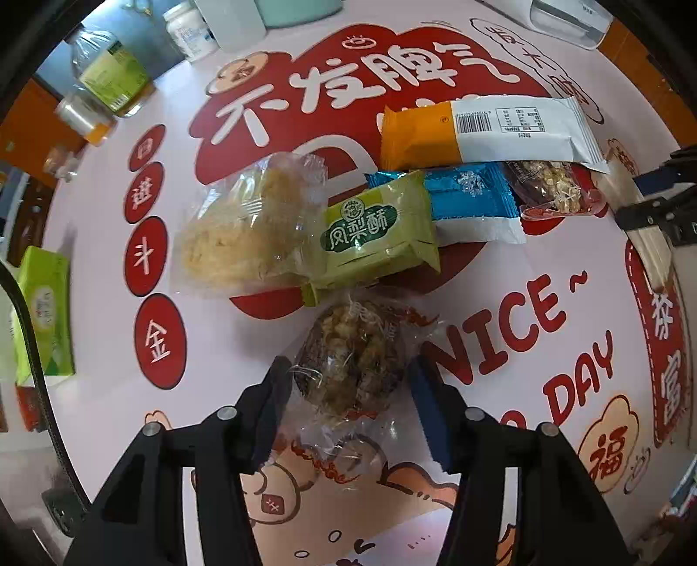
Point (337, 353) has a depth from the camera of 10.1 cm.
Point (434, 239) has a depth from the camera of 11.0 cm.
Point (563, 342) has a depth from the camera of 11.5 cm.
Point (176, 208) has a depth from the camera of 16.0 cm.
Point (203, 488) has a depth from the camera of 4.5 cm.
